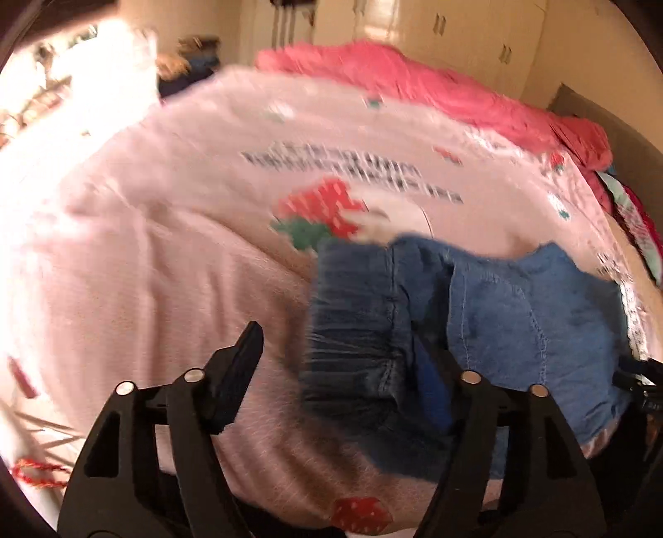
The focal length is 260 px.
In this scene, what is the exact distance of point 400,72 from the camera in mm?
600

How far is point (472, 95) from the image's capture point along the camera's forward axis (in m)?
0.630

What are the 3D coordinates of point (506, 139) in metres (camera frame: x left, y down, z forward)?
(-0.497, -0.352, 0.534)

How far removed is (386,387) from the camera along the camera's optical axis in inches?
3.65

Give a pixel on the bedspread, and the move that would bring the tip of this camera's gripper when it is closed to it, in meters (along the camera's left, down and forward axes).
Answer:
(145,269), offset (0.130, -0.030, 0.014)

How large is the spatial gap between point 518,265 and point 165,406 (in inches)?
10.57

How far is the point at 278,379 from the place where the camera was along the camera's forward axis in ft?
0.407

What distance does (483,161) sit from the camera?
42.2 cm

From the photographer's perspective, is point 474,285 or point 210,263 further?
point 210,263

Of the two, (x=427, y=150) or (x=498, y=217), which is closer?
(x=498, y=217)

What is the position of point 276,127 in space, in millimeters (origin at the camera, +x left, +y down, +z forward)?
(79, -196, 326)

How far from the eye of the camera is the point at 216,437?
10.1 cm

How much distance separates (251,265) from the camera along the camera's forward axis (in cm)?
16.0

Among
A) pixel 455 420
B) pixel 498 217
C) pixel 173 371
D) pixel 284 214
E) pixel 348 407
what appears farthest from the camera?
pixel 498 217

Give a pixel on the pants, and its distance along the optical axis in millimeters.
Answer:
(435, 323), 121 millimeters

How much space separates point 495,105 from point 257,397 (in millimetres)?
1014

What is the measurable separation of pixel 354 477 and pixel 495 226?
30.1 cm

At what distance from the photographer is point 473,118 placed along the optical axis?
64.8 cm

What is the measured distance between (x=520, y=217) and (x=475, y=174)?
10.4 cm
